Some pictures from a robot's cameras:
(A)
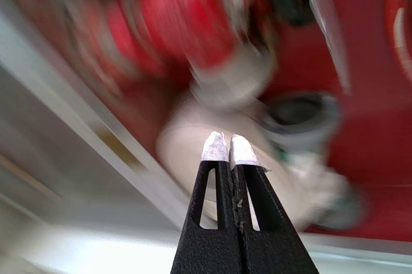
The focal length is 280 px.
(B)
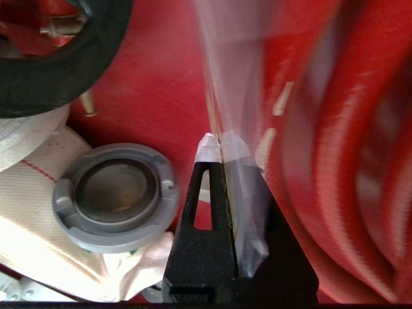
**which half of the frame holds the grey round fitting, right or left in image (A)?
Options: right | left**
right

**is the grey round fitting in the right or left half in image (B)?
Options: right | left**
left

